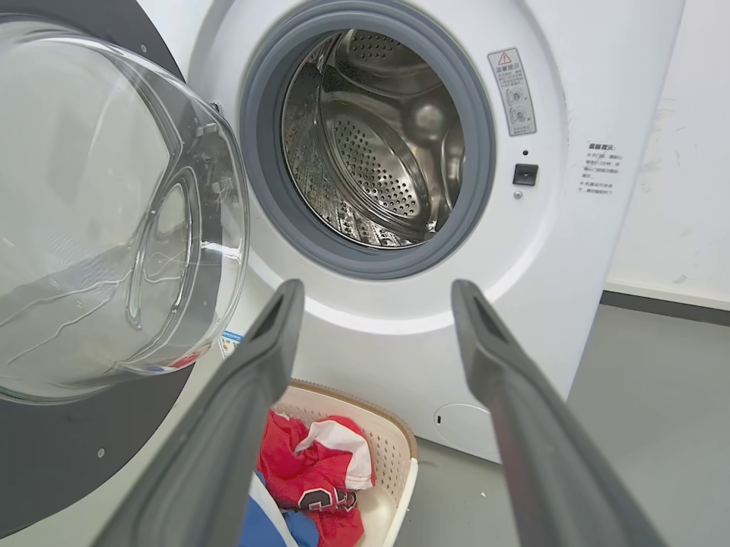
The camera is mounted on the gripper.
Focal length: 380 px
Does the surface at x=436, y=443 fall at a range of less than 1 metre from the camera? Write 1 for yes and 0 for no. 1
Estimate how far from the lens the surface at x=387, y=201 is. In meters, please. Maybe 0.875 metres.
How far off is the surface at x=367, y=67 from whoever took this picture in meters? Looks like 0.757 metres.
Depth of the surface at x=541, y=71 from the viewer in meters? About 0.335 metres.
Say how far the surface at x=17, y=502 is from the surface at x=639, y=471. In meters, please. Looks like 0.789 metres.
